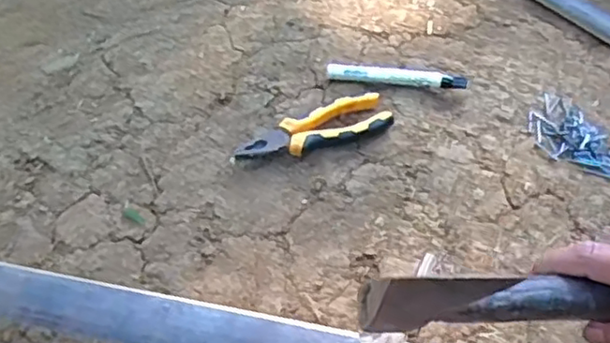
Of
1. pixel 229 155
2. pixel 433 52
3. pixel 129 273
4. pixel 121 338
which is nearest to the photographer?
pixel 121 338

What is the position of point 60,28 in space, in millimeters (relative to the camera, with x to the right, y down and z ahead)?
(-288, -168, 761)

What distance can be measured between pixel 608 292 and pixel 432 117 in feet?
0.989

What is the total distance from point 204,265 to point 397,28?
13.86 inches

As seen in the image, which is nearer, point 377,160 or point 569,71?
point 377,160

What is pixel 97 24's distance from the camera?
2.508 feet

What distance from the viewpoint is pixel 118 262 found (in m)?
0.583

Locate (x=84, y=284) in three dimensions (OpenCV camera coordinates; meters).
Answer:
(-0.178, 0.091, 0.527)

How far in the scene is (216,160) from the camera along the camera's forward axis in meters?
0.641

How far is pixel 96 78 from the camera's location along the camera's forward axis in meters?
0.708

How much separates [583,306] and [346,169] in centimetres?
27.9

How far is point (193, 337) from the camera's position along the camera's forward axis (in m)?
0.494

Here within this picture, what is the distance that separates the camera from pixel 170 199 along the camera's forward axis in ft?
2.021

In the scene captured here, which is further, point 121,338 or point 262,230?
point 262,230

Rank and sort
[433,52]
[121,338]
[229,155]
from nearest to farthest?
[121,338] < [229,155] < [433,52]

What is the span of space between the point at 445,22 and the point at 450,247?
29.0cm

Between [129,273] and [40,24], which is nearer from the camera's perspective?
[129,273]

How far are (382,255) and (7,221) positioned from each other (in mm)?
348

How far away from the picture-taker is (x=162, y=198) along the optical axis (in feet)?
2.022

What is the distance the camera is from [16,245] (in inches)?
23.33

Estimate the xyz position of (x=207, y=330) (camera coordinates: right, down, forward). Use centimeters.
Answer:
(-7.4, 12.0, 49.7)

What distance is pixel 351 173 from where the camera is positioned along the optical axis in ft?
2.053

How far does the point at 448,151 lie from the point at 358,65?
135 millimetres
